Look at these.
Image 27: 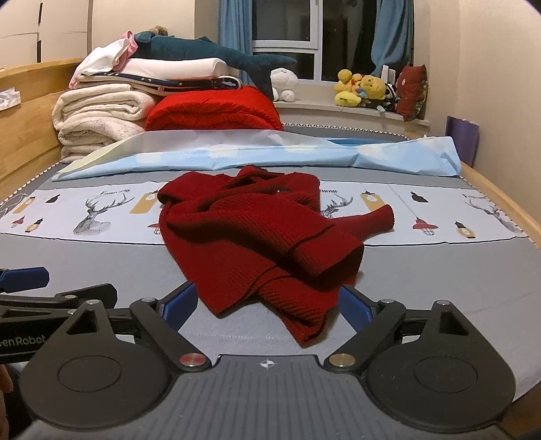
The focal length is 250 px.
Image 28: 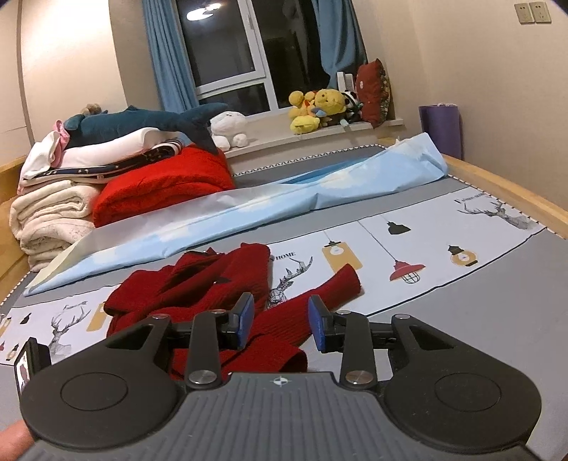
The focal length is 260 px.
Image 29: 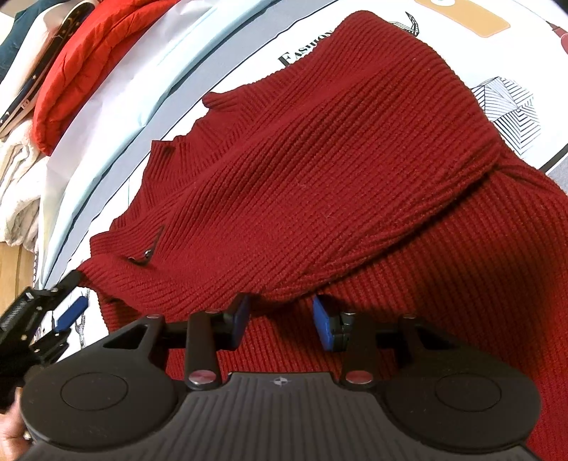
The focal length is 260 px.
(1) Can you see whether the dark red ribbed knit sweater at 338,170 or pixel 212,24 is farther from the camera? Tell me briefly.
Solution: My answer is pixel 212,24.
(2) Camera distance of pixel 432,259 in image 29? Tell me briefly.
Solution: 0.133 m or so.
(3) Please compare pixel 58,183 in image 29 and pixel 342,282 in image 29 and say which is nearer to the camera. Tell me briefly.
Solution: Closer: pixel 342,282 in image 29
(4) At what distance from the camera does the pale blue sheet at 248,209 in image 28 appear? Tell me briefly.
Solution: I'd estimate 0.886 m.
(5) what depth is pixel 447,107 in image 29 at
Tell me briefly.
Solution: About 0.120 m from the camera.
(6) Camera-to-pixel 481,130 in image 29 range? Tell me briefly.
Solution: Close to 0.109 m.
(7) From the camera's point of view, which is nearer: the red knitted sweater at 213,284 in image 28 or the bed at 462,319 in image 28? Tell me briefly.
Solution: The bed is closer to the camera.
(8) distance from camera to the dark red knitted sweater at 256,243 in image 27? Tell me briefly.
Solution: Approximately 0.395 m.
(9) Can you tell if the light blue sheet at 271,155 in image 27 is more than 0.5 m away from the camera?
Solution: Yes.
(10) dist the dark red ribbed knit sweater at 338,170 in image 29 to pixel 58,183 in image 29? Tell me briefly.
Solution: 0.771 m
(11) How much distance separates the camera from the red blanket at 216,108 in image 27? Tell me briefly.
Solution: Depth: 0.896 m.
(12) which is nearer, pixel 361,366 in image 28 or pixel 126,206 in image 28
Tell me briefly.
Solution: Pixel 361,366 in image 28 sits closer.
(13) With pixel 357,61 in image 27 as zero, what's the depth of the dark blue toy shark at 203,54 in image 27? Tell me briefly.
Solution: Approximately -0.892 m.
